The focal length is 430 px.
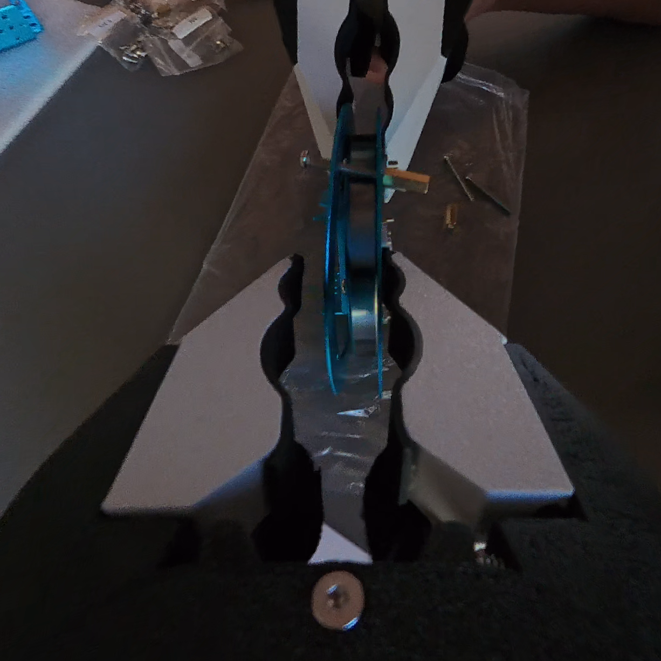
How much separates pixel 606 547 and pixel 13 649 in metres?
0.07

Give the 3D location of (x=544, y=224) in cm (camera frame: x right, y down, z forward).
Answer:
(13.6, -6.8, 26.4)

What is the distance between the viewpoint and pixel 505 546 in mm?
63

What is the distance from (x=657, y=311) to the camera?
24.5cm

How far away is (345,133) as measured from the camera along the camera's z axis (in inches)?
6.86

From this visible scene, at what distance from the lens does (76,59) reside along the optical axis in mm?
299

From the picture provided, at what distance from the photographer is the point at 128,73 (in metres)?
0.30

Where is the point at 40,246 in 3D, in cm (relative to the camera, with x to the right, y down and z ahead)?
(-16.5, -5.0, 25.4)

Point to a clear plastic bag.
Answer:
(474, 128)

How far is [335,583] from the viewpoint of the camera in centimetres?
5.4

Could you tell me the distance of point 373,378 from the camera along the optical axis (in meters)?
0.23

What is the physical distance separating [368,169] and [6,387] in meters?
0.21

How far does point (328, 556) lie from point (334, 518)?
0.01 meters

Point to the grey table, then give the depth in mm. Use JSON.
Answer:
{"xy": [54, 228], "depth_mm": 257}

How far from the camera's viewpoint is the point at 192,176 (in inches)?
10.72
